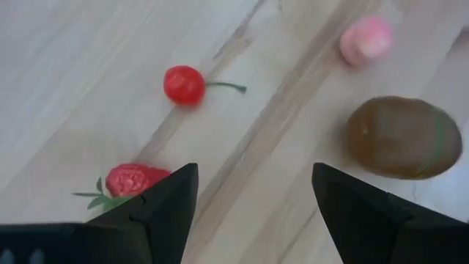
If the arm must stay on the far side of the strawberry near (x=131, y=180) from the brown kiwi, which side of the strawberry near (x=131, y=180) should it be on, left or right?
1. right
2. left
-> 2.
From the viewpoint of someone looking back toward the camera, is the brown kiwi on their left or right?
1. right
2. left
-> 2.
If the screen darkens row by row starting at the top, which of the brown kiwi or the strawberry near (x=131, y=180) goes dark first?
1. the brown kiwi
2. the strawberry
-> 1.
